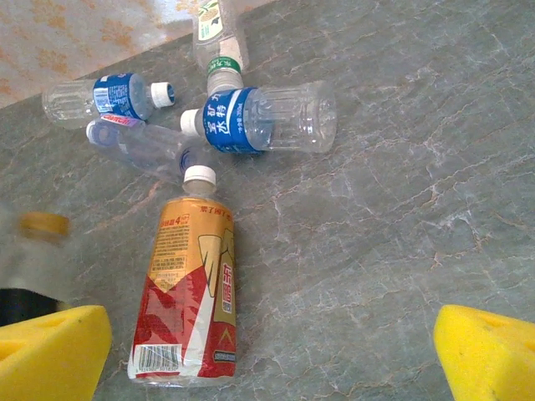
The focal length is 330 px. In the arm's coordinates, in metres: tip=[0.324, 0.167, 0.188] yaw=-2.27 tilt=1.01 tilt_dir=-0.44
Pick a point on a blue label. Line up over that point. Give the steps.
Blue label: at (223, 108)
Where the gripper would land: (362, 353)
Error right in the image ≈ -0.091 m
Error up in the image ≈ 0.206 m
Image right, in the arm's axes = (cos(yaw), sin(yaw)) = (cos(-2.27), sin(-2.27)) = (-0.644, -0.765)
Image up, in the arm's axes = (-sin(yaw), cos(yaw)) = (0.765, -0.644)
Move = error right × image right + error up × image up = -0.091 × (-0.644, -0.765) + 0.206 × (0.765, -0.644) = (0.216, -0.063) m
New position = tip + move = (0.324, 0.167) + (0.216, -0.063) = (0.540, 0.104) m
Length of the move = √(0.216² + (-0.063)²) = 0.225 m
Lined up before moving (within 0.02 m)? 0.225 ≥ 0.02, so no
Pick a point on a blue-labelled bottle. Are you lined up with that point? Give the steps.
Blue-labelled bottle: at (73, 104)
Where the gripper would land: (362, 353)
Error right in the image ≈ -0.310 m
Error up in the image ≈ 0.288 m
Image right, in the arm's axes = (cos(yaw), sin(yaw)) = (cos(-2.27), sin(-2.27)) = (-0.644, -0.765)
Image up, in the arm's axes = (-sin(yaw), cos(yaw)) = (0.765, -0.644)
Move = error right × image right + error up × image up = -0.310 × (-0.644, -0.765) + 0.288 × (0.765, -0.644) = (0.420, 0.052) m
New position = tip + move = (0.324, 0.167) + (0.420, 0.052) = (0.744, 0.219) m
Length of the move = √(0.420² + 0.052²) = 0.423 m
Lined up (within 0.02 m)? 0.423 ≥ 0.02, so no
